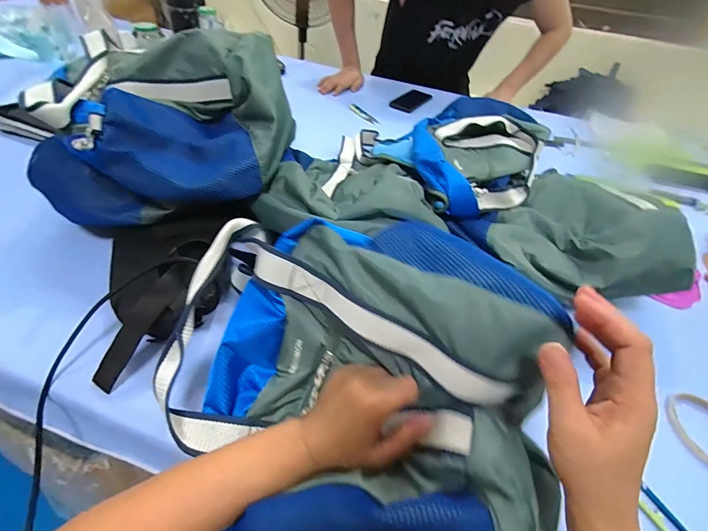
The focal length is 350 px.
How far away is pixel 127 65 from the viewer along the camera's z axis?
494mm

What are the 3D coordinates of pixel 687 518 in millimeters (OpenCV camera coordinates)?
(375, 285, 398)

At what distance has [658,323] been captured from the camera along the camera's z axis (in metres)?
0.523

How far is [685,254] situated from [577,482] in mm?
369

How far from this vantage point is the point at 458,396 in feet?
0.948

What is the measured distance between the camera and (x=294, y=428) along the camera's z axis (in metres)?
0.315

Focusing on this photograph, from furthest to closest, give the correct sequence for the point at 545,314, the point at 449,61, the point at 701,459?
the point at 449,61, the point at 701,459, the point at 545,314

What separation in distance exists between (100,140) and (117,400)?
0.306 meters

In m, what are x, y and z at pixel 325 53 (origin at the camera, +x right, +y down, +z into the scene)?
(-0.144, -1.062, 1.777)

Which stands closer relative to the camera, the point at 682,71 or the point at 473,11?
the point at 473,11

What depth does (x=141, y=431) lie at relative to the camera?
1.332 feet

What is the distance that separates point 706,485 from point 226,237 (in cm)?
60.0

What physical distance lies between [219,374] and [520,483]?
272 mm

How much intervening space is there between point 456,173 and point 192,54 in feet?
1.400

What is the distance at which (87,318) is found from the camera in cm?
40.0

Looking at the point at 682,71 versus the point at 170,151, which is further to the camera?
the point at 682,71

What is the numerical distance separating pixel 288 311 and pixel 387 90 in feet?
3.170

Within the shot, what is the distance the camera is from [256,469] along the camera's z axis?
290mm

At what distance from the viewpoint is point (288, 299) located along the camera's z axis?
1.105 ft

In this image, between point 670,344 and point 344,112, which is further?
point 344,112

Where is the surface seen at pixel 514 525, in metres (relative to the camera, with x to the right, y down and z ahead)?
(0.108, 0.175, 0.238)

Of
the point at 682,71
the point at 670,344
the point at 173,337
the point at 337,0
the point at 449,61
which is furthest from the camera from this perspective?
the point at 682,71

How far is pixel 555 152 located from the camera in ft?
3.001
